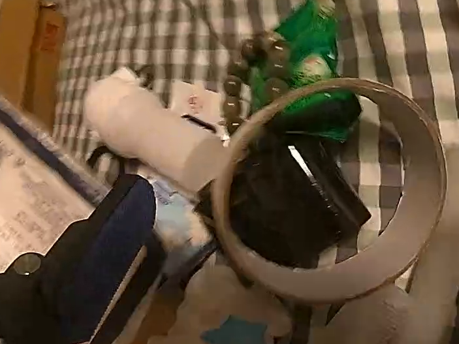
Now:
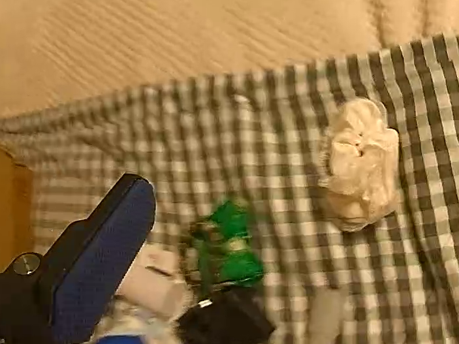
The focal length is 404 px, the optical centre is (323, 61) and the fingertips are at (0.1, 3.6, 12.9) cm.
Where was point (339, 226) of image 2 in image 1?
out of view
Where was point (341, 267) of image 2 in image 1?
out of view
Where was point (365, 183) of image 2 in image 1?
out of view
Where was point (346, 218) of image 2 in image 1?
out of view
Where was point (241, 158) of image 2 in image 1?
out of view
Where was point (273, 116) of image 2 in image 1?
out of view
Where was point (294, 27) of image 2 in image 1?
out of view
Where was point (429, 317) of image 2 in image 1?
out of view
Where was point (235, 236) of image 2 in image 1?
[315, 54]
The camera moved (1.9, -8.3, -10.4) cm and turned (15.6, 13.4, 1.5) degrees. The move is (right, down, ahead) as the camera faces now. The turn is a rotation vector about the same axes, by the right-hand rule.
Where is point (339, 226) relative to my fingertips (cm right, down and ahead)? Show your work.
Match in image 1: out of view, so can't triangulate
Estimated depth ~ 27.1 cm
Right of the camera ~ 1.1 cm
Down from the camera ~ 11.7 cm
Offset = (right, down, depth) - fingertips = (1.1, 11.7, 27.1) - (0.1, 3.6, 12.9) = (1.0, 8.1, 14.2) cm
Would the fingertips close on that exact spot? no
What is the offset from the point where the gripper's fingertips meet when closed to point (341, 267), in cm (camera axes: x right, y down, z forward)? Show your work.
Match in image 1: out of view, so can't triangulate
Estimated depth ~ 25.4 cm
Right of the camera ~ 1.2 cm
Down from the camera ~ 14.3 cm
Offset = (right, down, depth) - fingertips = (1.2, 14.3, 25.4) - (0.1, 3.6, 12.9) = (1.1, 10.7, 12.5) cm
Would the fingertips close on that exact spot? no
